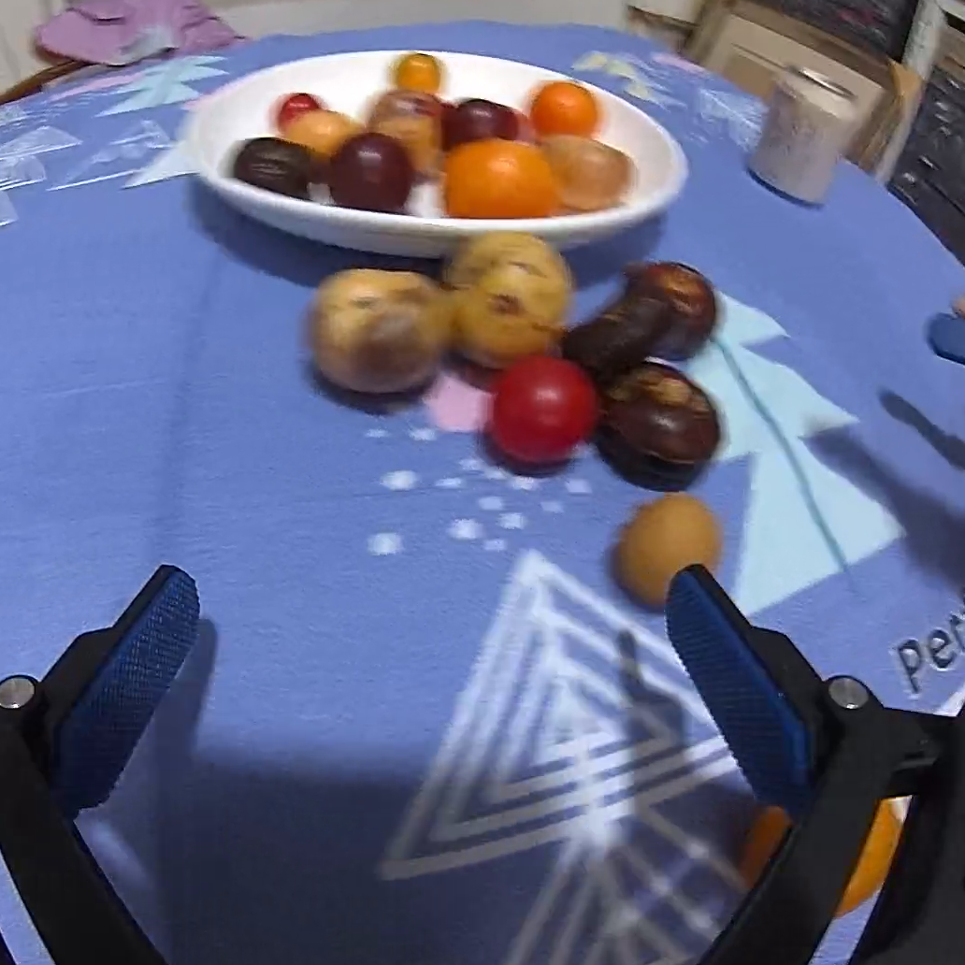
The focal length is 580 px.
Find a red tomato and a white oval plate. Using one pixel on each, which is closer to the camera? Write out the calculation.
Red tomato: pixel (545, 406), depth ≈ 15.5 cm
White oval plate: pixel (234, 114), depth ≈ 28.1 cm
Comparison: 15.5 < 28.1
Closer to the camera: red tomato
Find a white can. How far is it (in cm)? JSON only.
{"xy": [811, 114], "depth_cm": 27.7}
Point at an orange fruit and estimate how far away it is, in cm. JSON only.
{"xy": [494, 178], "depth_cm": 19.6}
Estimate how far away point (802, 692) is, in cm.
6.6
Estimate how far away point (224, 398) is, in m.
0.180
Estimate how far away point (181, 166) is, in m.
0.291
